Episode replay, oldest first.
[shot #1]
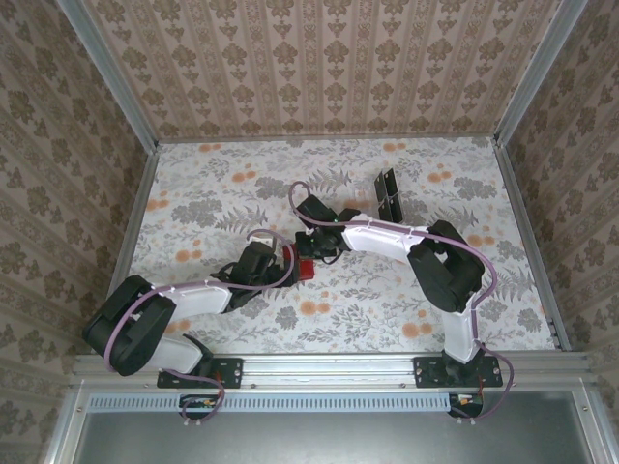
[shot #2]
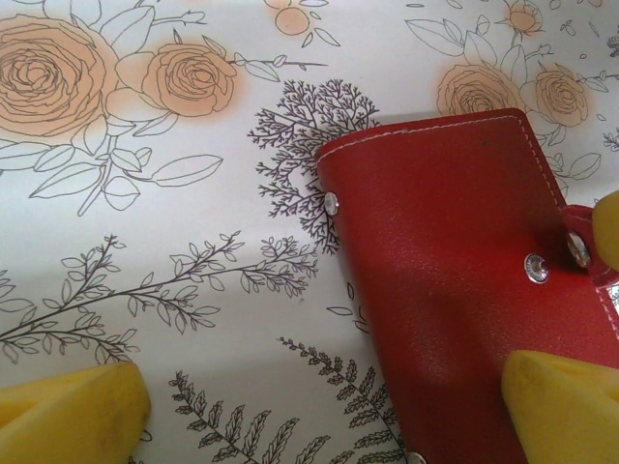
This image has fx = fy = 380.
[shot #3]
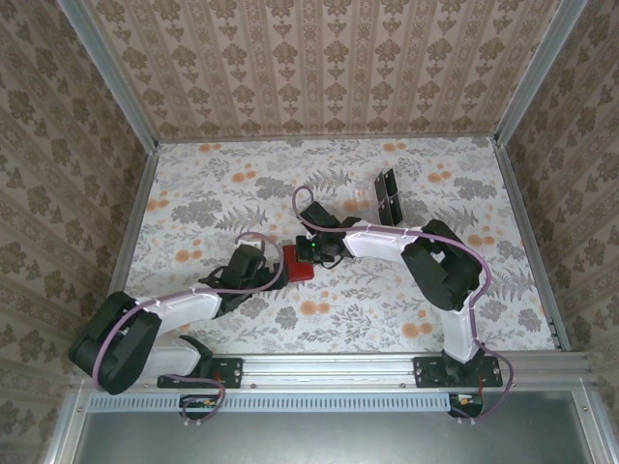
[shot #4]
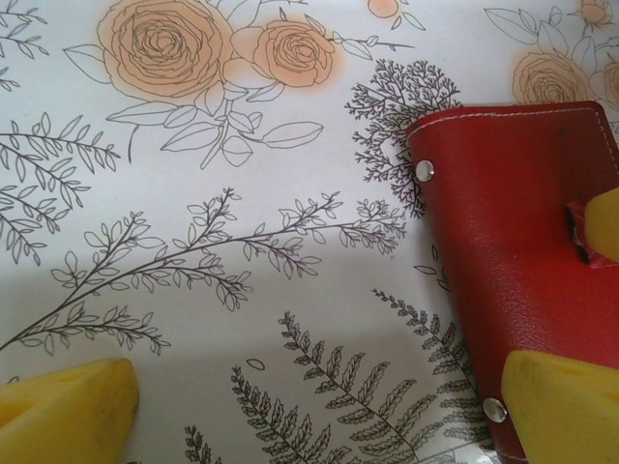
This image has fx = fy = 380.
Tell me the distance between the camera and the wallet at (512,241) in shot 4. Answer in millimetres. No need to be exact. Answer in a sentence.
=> The camera sees the wallet at (512,241) in shot 4 at a depth of 110 millimeters.
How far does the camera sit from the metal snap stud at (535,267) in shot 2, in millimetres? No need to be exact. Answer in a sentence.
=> In camera coordinates, the metal snap stud at (535,267) in shot 2 has a depth of 108 millimeters.
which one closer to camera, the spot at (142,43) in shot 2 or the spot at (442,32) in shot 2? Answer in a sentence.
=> Weighing the spot at (142,43) in shot 2 against the spot at (442,32) in shot 2 for camera distance, the nearer is the spot at (142,43) in shot 2.
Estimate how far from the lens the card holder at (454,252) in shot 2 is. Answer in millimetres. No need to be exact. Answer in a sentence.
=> In camera coordinates, the card holder at (454,252) in shot 2 has a depth of 103 millimeters.
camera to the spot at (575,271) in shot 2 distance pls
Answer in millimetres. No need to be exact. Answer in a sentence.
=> The spot at (575,271) in shot 2 has a depth from the camera of 111 millimeters.
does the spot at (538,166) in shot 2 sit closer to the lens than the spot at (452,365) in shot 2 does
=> nope
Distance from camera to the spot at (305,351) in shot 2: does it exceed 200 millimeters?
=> nope
